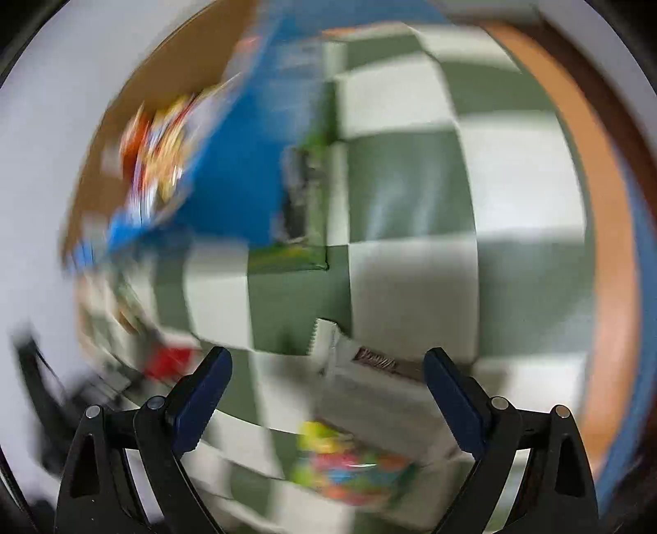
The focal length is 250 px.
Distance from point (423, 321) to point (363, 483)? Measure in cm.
Somewhere around 13cm.
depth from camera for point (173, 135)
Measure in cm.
Approximately 20cm.
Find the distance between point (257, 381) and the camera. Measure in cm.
I'd say 18cm.
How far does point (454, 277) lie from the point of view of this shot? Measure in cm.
That's 13cm.
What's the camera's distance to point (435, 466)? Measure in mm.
I'd estimate 120mm.
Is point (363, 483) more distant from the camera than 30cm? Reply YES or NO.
NO.
